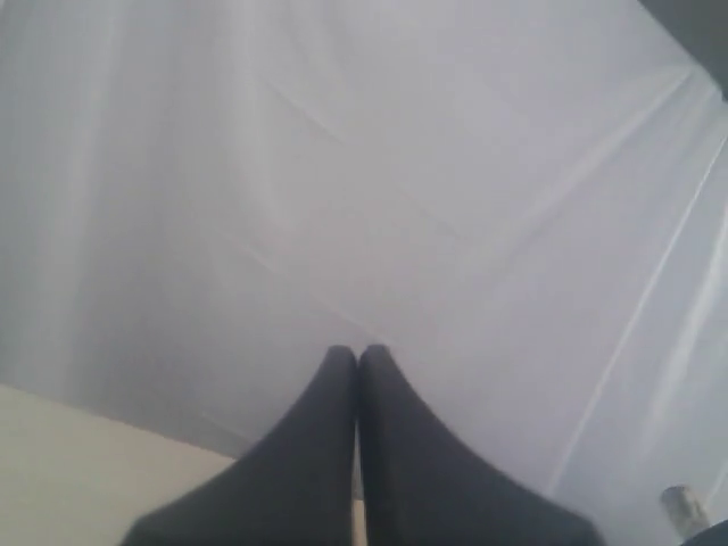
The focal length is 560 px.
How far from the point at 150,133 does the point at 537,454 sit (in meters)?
0.944

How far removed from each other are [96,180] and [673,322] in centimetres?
118.8

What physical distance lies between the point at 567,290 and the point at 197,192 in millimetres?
720

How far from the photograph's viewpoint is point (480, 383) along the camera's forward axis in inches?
41.71

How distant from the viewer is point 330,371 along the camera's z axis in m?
0.099

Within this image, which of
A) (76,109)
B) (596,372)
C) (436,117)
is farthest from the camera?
(596,372)

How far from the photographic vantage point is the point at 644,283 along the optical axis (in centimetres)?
119.5

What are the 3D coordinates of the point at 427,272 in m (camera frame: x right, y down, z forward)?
(0.115, 0.043, 0.989)

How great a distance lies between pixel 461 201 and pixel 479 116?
0.152m

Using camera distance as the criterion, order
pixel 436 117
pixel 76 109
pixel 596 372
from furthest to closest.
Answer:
pixel 596 372, pixel 436 117, pixel 76 109

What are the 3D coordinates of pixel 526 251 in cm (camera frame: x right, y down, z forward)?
(30.8, 0.7, 105.3)

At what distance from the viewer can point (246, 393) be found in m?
0.926

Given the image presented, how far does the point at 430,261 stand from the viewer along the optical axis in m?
0.989

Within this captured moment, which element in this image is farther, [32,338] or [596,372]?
[596,372]

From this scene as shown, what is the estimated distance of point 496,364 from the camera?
106.4 cm

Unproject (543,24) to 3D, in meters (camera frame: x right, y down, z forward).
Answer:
(0.311, -0.385, 0.972)

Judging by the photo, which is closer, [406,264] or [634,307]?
[406,264]

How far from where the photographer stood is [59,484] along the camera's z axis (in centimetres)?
53.0

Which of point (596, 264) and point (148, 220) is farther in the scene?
point (596, 264)

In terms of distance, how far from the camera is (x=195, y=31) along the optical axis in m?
0.808

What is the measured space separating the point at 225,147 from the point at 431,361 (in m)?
0.515

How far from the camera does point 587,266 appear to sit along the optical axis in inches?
44.08

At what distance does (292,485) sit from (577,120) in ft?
3.635
